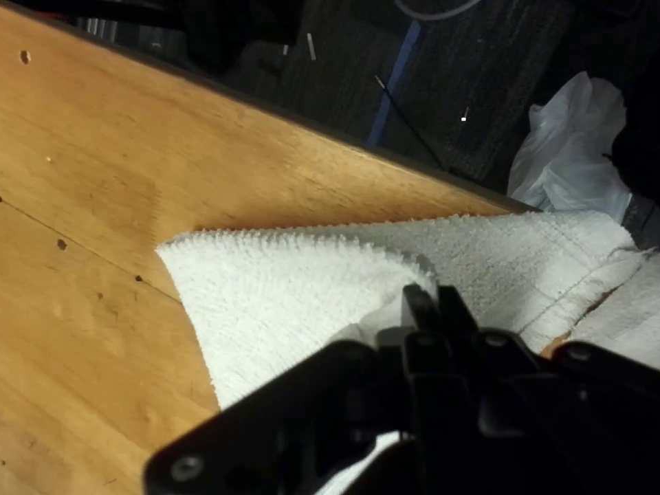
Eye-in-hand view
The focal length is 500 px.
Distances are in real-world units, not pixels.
Distance (the spot at pixel (409, 329), the spot at pixel (438, 183)):
11.7 cm.
true distance the spot at pixel (184, 47) to the spot at pixel (41, 88):
114.5 cm.
distance camera to the spot at pixel (41, 88):
34.6 cm.
lens-to-spot at pixel (438, 183) distance:
24.3 cm.
